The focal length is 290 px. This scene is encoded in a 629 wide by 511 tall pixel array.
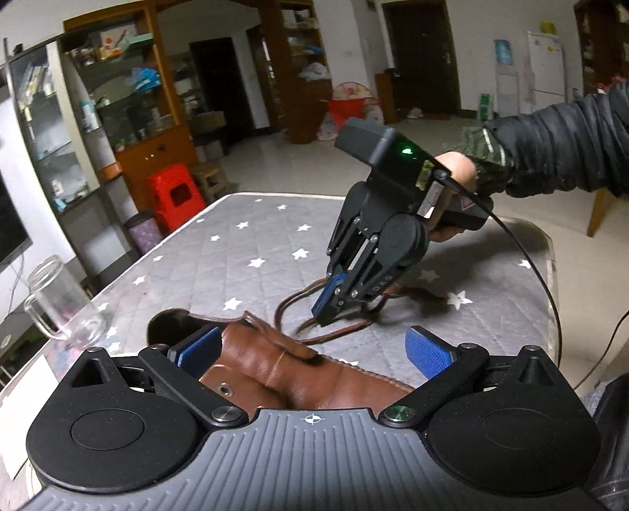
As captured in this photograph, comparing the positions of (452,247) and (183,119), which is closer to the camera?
(452,247)

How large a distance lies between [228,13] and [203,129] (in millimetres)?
2222

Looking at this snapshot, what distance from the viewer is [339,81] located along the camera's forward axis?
11.420ft

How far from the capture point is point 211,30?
347.6 cm

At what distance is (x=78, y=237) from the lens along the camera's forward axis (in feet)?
5.46

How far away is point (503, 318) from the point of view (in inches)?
10.01

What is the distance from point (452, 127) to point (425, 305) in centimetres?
387.8

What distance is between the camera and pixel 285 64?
312.3cm

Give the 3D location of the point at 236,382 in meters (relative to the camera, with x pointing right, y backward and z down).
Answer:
(-0.049, -0.173, 0.079)

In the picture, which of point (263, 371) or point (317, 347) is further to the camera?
point (317, 347)

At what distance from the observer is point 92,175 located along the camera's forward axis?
1.43 meters

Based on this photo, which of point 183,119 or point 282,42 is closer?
point 183,119

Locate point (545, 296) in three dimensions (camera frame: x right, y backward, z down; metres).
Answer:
(0.268, -0.256, 0.044)

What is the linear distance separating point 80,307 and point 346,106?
3686 millimetres

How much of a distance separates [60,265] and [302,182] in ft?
7.73

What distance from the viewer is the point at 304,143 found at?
147.72 inches

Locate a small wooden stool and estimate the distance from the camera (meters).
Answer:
[210, 179], 2.353 meters

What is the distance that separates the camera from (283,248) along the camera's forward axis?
0.45 m
